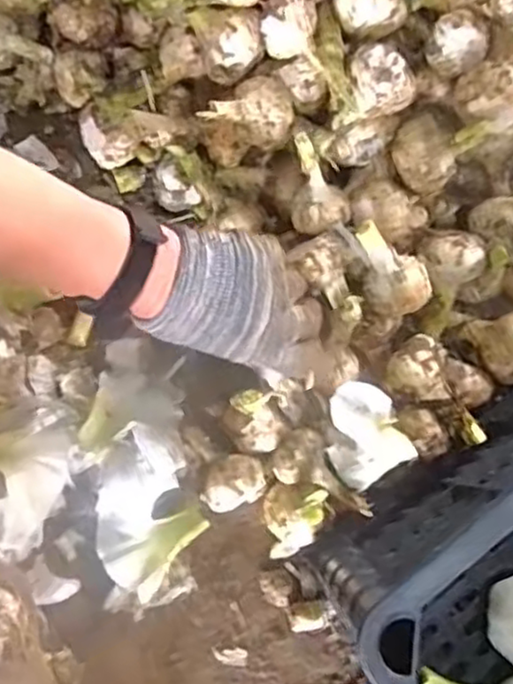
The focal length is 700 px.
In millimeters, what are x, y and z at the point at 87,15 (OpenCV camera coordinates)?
(-131, -253, 525)

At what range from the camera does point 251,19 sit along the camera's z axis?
1.598 ft

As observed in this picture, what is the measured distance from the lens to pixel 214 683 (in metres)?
0.534

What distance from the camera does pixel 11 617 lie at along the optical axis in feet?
0.951

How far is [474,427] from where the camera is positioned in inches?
20.72

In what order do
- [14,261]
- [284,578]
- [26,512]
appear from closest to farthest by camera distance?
[14,261] → [26,512] → [284,578]

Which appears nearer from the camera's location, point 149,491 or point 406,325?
point 149,491

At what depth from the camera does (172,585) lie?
534mm

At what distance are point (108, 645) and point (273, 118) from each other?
402mm

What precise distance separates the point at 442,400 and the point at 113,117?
334 millimetres

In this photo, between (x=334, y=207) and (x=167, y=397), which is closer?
(x=334, y=207)

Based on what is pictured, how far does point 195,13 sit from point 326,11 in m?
0.097

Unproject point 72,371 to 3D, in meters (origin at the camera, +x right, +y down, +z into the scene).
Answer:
(-0.145, 0.022, 0.554)

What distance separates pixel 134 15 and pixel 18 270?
274 millimetres

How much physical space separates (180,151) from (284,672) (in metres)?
0.402

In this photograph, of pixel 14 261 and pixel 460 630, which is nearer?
pixel 14 261

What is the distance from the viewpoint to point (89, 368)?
560 millimetres

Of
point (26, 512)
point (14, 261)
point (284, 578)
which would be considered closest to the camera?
point (14, 261)

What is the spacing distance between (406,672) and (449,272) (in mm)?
297

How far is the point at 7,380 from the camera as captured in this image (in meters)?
0.533

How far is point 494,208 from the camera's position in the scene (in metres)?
0.528

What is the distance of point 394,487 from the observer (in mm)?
556

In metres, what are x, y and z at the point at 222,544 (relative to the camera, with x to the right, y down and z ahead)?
(-0.026, 0.155, 0.554)
